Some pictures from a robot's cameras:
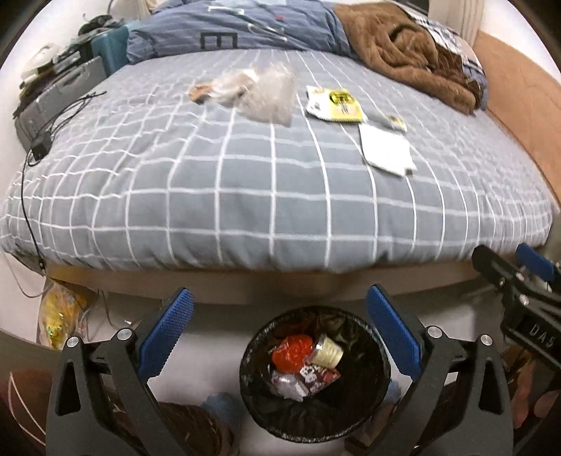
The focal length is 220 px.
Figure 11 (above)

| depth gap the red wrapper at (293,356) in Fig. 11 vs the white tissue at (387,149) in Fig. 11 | 0.218m |
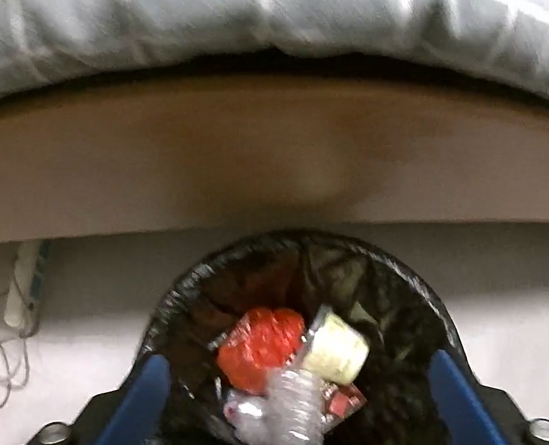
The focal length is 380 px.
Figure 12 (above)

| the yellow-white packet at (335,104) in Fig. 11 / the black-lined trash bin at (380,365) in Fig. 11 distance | 0.478m |
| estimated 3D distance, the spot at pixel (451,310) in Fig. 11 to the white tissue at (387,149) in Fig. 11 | 0.809m |
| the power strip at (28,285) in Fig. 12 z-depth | 0.493m |
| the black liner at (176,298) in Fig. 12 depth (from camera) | 0.297m |
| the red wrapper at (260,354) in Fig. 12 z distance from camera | 0.392m |
